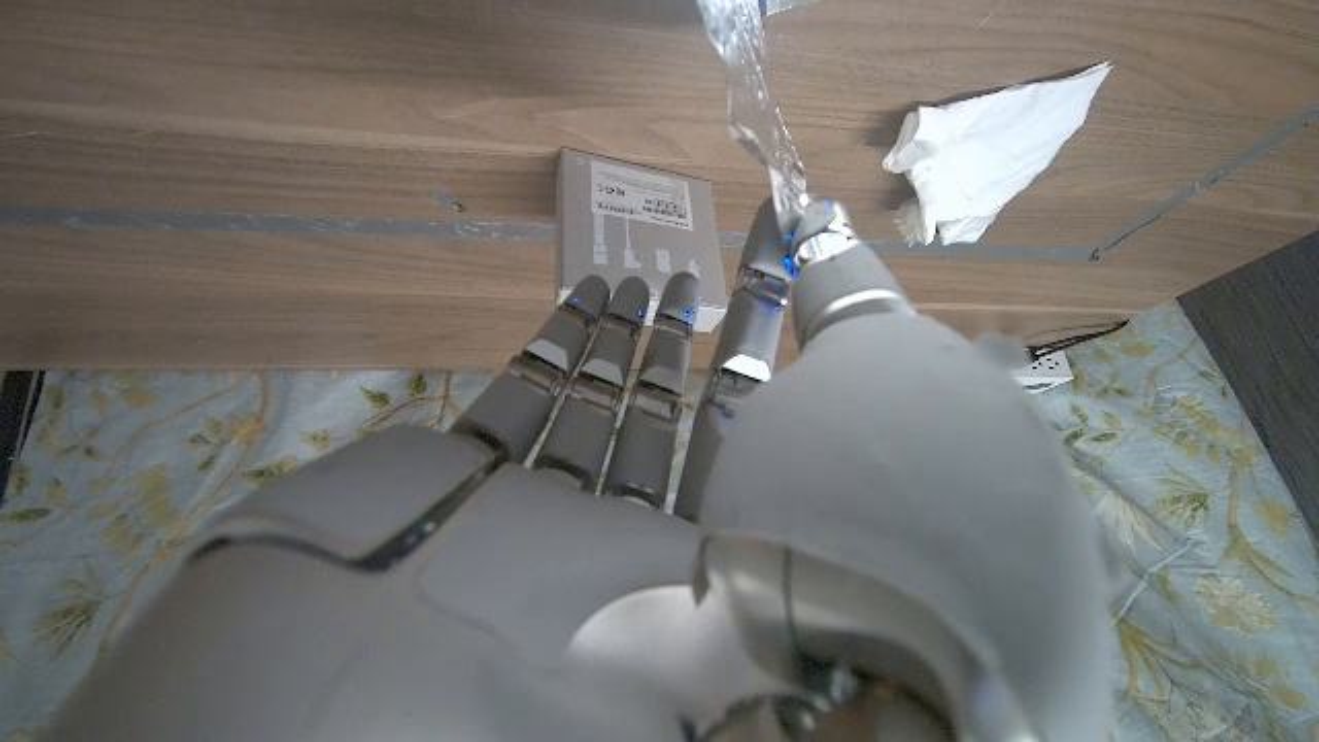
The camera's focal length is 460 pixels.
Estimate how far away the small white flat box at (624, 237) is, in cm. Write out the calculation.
True size ≈ 11.1 cm
Edge pixels: (555, 223), (722, 259)
Size in the image = √((722 − 555)² + (259 − 223)²) = 171 px
Distance from the camera = focal length × true size / size in the image = 460 × 11.1 / 171 = 29.9 cm
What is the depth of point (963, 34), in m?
0.255
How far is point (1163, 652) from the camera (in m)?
0.569
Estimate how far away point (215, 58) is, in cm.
23.6
